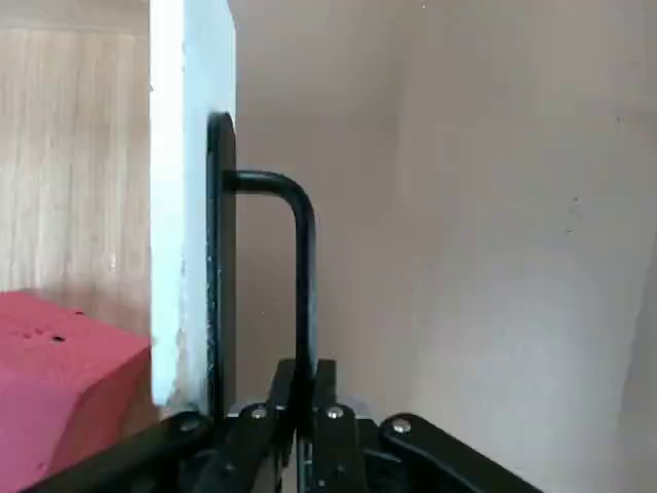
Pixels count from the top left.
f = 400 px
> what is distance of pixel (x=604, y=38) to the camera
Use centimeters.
33.7
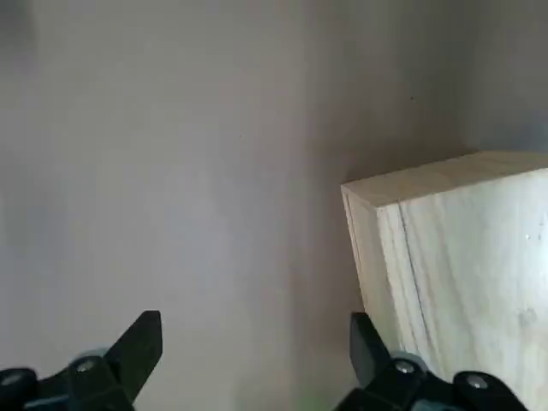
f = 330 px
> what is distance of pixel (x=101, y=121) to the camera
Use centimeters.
56.9
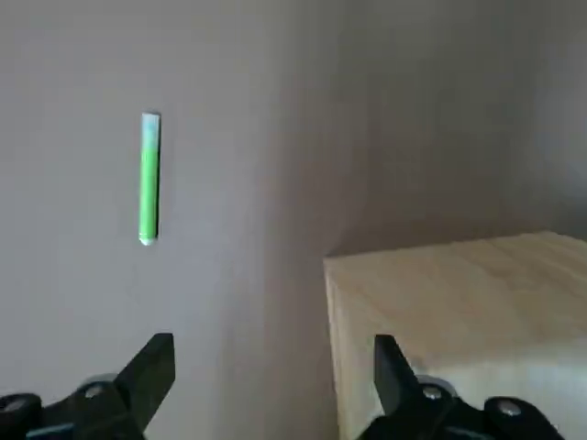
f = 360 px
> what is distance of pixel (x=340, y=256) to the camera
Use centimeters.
39.0
